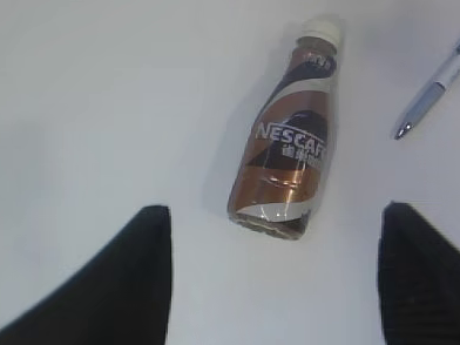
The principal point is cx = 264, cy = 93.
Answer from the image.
Relative to the gripper's fingertips, what are the x, y and z of the bottle? Camera axes x right, y down, z forward; units millimeters.
(5, 32, 264)
